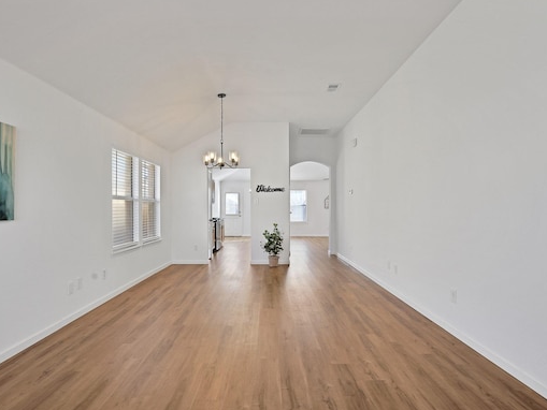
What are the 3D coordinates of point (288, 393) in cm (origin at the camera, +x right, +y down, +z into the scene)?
(10, 127, 225)

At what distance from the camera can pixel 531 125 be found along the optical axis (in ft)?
7.94

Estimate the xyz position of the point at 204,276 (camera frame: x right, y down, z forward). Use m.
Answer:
(-1.27, 1.31, 6.14)

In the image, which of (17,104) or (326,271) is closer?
(17,104)

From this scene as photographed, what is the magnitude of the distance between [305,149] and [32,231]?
22.9 ft

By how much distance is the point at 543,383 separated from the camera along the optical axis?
7.40 feet

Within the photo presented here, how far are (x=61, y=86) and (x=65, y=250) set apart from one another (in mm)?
1713

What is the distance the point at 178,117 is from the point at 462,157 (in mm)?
4403

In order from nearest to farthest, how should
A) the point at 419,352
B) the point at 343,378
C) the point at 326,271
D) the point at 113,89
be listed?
the point at 343,378 < the point at 419,352 < the point at 113,89 < the point at 326,271

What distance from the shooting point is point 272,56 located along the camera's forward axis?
164 inches

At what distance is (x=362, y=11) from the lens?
10.7 ft

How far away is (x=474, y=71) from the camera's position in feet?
10.0

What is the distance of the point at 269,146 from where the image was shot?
7.63 metres

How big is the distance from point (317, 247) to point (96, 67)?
858cm

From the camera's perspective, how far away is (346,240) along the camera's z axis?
311 inches

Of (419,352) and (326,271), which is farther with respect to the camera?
(326,271)

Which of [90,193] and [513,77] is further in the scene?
[90,193]

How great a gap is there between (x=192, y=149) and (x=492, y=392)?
668 centimetres

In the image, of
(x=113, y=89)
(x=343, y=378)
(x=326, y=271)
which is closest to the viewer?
(x=343, y=378)

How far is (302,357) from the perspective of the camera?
9.18 feet

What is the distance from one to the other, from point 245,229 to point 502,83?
495 inches

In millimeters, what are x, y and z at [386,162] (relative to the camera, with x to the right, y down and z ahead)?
(1726, -646, 5307)

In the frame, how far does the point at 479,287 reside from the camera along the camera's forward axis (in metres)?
2.93
